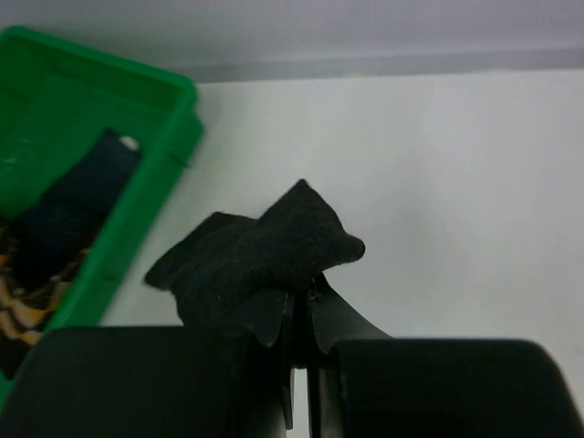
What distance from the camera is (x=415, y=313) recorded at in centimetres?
27.8

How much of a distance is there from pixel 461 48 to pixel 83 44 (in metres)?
0.40

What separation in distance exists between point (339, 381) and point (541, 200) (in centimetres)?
32.3

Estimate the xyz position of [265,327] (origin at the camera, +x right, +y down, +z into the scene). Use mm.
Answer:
(-7, 24, 78)

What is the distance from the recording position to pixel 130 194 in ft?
0.94

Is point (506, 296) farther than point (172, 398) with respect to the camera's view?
Yes

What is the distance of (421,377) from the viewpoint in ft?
0.10

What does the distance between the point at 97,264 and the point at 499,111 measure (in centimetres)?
36.5

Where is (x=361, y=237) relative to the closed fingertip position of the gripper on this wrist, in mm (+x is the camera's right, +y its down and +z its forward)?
(54, -4, 155)

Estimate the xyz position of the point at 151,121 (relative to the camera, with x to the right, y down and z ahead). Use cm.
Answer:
(-15.1, -10.2, 37.0)

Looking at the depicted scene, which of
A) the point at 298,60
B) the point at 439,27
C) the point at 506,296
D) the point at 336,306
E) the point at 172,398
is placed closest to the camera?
the point at 172,398

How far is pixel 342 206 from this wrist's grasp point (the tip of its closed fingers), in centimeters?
17.3

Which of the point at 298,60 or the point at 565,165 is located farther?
the point at 298,60

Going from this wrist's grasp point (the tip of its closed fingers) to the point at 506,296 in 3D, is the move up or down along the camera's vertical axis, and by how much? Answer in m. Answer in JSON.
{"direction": "down", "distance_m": 0.039}

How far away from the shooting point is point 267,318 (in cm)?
8.5

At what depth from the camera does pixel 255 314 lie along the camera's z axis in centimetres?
8.7

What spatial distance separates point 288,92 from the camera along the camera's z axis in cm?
36.2

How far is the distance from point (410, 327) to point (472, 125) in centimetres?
18.7

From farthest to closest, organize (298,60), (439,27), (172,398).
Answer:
1. (298,60)
2. (439,27)
3. (172,398)

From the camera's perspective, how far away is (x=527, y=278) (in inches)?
10.70

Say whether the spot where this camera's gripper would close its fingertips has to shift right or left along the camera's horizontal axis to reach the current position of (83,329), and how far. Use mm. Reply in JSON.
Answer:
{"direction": "left", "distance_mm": 22}

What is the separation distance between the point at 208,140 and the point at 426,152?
211mm

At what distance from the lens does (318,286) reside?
4.30 inches

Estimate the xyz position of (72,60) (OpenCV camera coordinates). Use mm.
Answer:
(-230, -163, 361)

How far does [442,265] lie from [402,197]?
6.5cm

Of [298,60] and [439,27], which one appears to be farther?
[298,60]

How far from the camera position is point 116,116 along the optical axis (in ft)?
1.25
